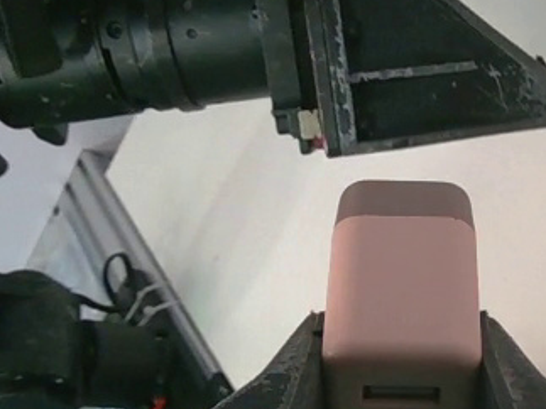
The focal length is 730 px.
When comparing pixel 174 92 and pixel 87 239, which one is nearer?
pixel 174 92

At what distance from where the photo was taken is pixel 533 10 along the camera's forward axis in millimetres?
387

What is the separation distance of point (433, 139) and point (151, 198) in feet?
1.557

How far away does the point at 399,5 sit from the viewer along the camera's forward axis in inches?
9.13

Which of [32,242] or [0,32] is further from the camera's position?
[32,242]

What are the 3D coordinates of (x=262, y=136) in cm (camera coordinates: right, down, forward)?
(-0.5, -5.1, 56.7)

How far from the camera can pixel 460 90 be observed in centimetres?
23.4

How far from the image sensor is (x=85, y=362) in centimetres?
52.5

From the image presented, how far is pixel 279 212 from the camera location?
1.717ft

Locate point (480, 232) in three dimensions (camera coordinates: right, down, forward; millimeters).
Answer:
(110, 15, 376)

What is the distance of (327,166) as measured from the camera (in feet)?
1.626

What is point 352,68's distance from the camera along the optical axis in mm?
236

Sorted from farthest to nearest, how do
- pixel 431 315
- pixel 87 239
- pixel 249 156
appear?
pixel 87 239, pixel 249 156, pixel 431 315

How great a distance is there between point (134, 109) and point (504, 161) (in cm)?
19.7

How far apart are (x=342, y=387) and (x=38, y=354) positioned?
409 mm

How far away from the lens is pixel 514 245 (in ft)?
1.168

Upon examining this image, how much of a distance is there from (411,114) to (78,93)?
0.385ft

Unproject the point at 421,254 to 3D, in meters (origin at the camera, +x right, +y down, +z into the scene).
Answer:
(0.025, 0.009, 0.122)

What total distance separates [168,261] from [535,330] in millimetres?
362

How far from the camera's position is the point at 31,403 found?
491 mm

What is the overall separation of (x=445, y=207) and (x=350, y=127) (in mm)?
103

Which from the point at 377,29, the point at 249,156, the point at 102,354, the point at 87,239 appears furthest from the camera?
the point at 87,239

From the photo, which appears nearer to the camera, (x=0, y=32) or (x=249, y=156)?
(x=0, y=32)
